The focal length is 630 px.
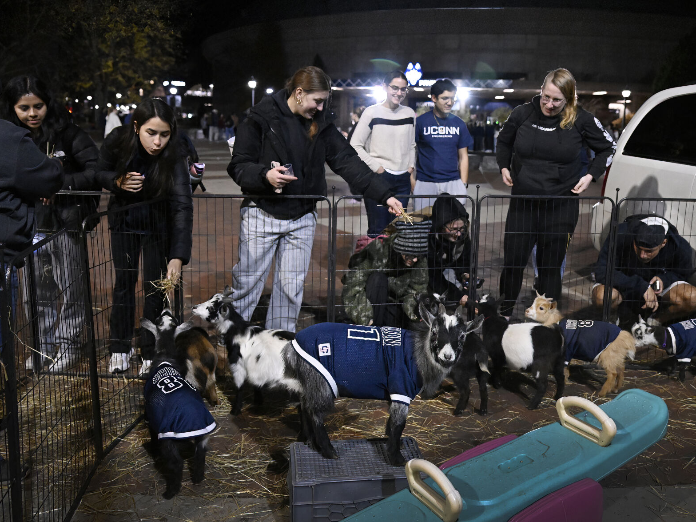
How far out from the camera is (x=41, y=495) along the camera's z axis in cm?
336

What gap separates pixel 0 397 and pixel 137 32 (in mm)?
28908

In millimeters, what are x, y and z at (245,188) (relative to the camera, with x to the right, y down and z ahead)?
(-729, -515, 4537)

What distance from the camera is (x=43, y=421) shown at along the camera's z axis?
426cm

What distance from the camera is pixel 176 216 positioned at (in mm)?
4331

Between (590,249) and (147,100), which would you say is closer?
(147,100)

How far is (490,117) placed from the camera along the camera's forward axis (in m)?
34.4

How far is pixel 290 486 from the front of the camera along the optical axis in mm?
2983

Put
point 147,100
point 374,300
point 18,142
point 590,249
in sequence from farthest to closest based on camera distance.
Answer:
point 590,249, point 374,300, point 147,100, point 18,142

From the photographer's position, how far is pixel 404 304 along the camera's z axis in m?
5.07

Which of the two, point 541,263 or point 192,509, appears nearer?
point 192,509

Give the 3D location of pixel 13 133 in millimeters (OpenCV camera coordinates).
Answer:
(-1579, -601, 3029)

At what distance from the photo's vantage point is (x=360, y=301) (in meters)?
5.12

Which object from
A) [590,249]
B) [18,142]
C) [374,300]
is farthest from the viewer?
[590,249]

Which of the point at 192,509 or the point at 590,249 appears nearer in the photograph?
the point at 192,509

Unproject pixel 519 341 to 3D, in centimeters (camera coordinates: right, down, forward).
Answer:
(119, 56, 439)

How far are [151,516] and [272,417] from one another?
4.11ft

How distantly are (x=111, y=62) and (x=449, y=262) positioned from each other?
29077mm

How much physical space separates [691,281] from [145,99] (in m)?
4.61

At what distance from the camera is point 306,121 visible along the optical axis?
4457mm

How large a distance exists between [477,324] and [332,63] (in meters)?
37.2

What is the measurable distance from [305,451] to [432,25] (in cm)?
3559

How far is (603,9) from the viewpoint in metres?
35.4
